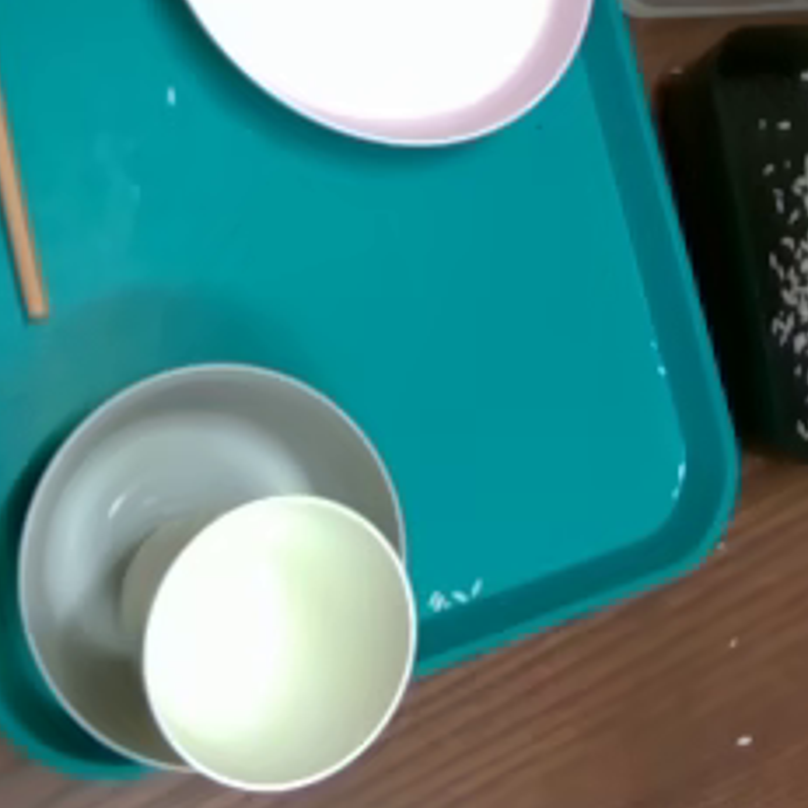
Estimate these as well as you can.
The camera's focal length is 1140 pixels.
Which of the two, the small white cup @ 267,585 or the teal tray @ 452,285, is further from the camera? Reply in plain English.
The teal tray is the farther one.
Quick check: width of the small white cup @ 267,585? No need to be exact. Reply in plain English.
My estimate is 0.07 metres.
